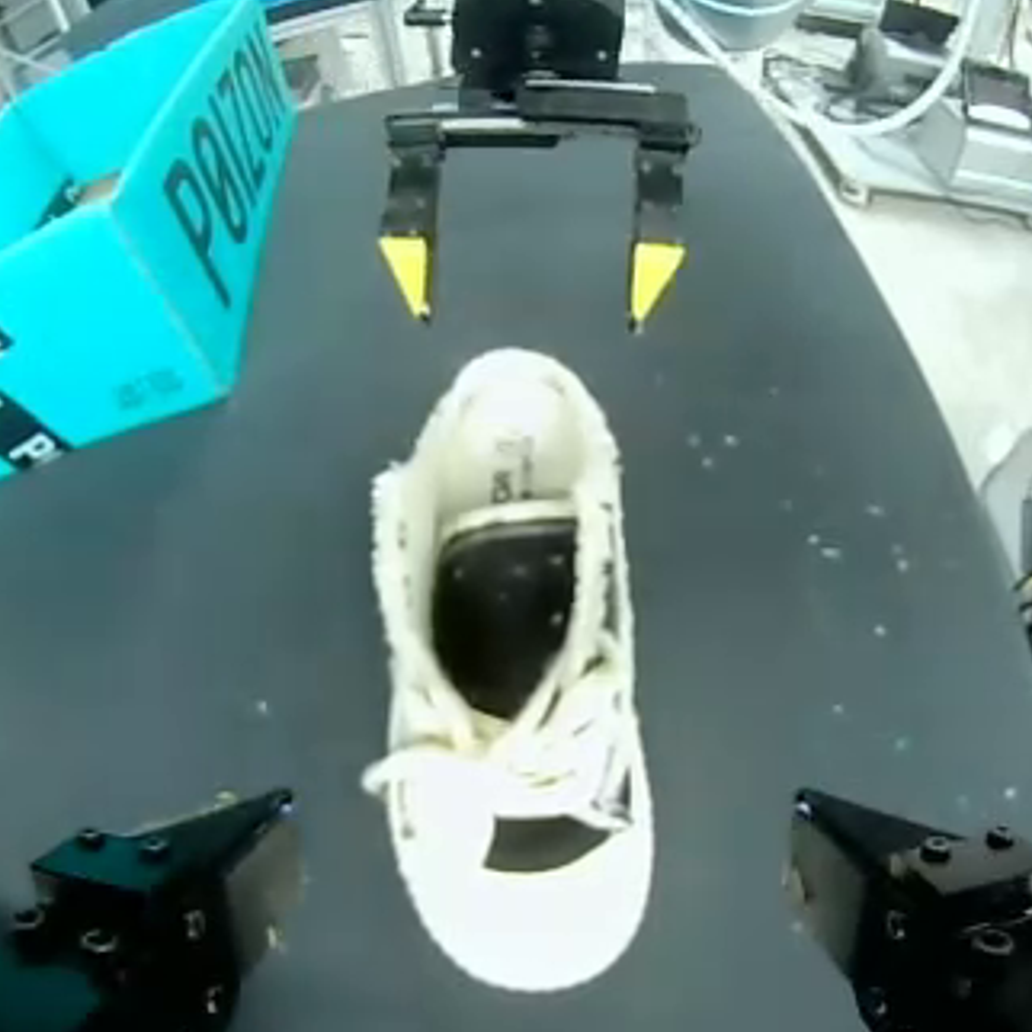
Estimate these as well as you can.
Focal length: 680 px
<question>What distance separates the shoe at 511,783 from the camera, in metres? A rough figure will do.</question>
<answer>0.19</answer>
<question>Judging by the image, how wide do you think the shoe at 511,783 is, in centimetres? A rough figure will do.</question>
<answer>7</answer>
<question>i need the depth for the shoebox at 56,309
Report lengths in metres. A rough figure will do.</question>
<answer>0.26</answer>
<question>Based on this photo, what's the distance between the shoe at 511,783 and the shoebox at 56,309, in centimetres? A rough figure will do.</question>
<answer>32</answer>
